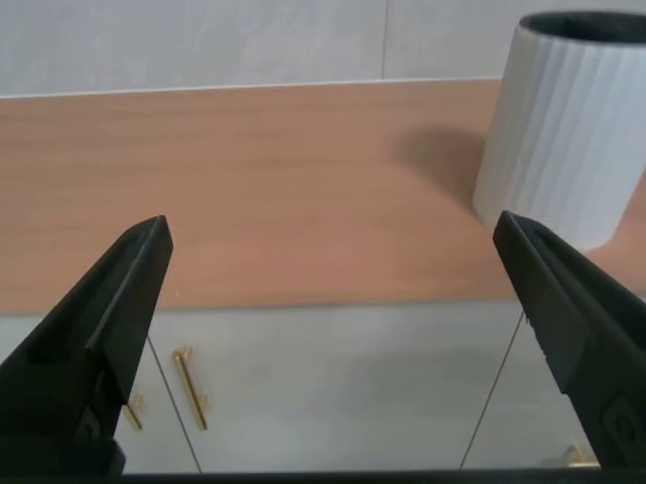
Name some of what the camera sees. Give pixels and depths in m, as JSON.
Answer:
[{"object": "holder", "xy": [584, 114], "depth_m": 0.378}]

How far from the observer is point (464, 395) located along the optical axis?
562 mm

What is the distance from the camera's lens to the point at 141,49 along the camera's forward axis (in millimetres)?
833

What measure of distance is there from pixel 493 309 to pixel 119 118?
0.688 metres

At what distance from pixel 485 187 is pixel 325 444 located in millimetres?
414

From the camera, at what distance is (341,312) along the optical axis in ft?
1.396

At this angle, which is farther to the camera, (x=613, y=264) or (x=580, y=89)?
(x=613, y=264)

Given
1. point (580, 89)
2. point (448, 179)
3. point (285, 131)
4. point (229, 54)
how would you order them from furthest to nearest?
point (229, 54) > point (285, 131) > point (448, 179) > point (580, 89)

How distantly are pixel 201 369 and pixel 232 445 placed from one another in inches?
7.71

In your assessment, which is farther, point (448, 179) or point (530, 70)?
point (448, 179)

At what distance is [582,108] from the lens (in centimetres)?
37.6

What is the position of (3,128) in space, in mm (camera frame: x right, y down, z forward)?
(-563, -200, 734)

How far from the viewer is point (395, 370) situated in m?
0.510

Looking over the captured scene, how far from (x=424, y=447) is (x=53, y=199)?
0.625 metres

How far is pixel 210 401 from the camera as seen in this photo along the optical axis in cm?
52.3

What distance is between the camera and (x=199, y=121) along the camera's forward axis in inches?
29.59

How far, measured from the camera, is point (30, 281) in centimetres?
41.8

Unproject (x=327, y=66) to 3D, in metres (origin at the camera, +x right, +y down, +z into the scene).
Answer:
(0.008, -0.356, 0.887)
